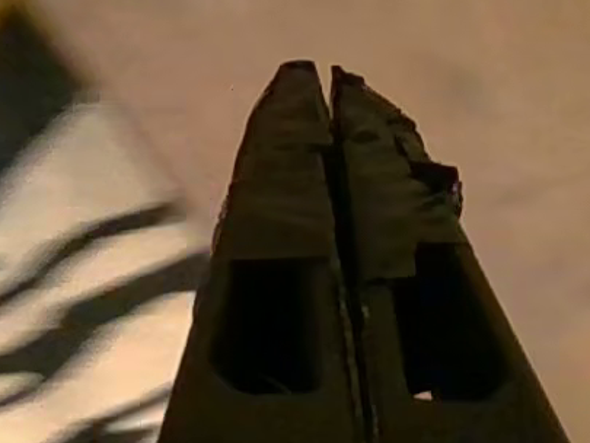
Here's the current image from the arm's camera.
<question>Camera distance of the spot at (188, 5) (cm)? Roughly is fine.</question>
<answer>63 centimeters.</answer>
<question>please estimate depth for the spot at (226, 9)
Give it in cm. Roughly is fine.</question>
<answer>63 centimeters.</answer>
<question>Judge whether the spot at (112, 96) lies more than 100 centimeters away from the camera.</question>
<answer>No.</answer>
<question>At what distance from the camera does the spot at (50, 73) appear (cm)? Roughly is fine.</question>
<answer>65 centimeters.</answer>
